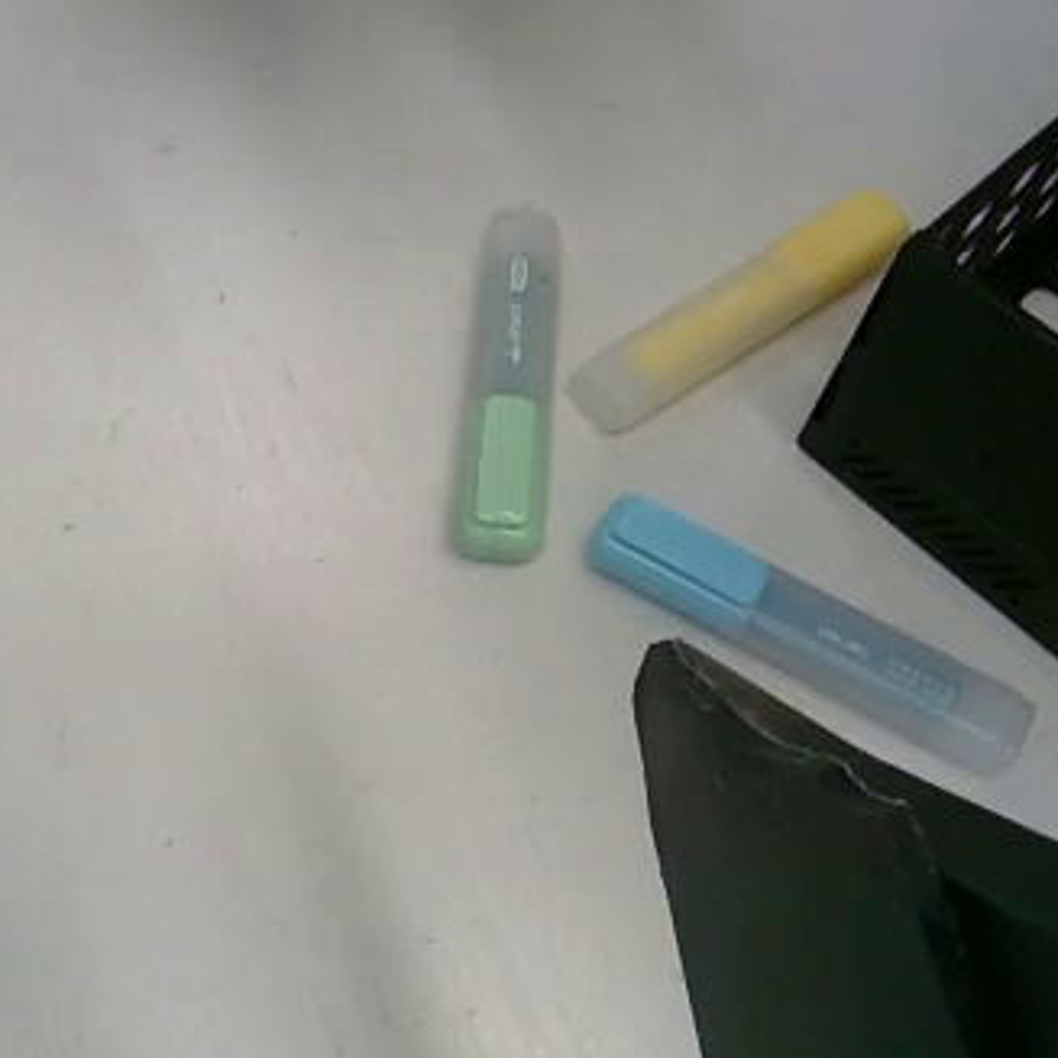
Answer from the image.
Someone named the side of the green pen @ [503, 470] that the yellow highlighter @ [820, 260] is on and got it right. Which side did they name, right or left?
1. right
2. left
Answer: 1
From the camera's view, which side of the blue marker @ [926, 697] should I push, left or right, to slide it toward the green pen @ [503, 470]?
1. right
2. left
Answer: 1
Using the usual image convention with the origin at the top-left corner, which has a greater row index: the blue marker @ [926, 697] or the green pen @ [503, 470]?
1. the green pen
2. the blue marker
Answer: 2
If a marble started at the blue marker @ [926, 697] and rolled straight toward the left edge of the photo, would it cross the photo's centre line?
1. yes
2. no
Answer: 1
